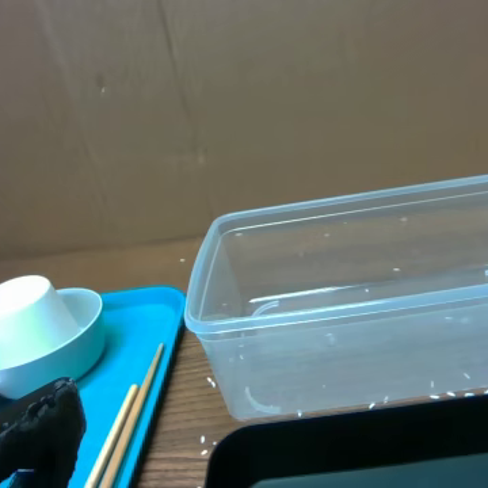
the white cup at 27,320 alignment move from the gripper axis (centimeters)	22 to the left, 14 down
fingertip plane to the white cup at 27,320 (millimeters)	227
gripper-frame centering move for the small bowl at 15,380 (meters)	0.22 to the left, 0.18 down
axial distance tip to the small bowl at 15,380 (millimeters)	200
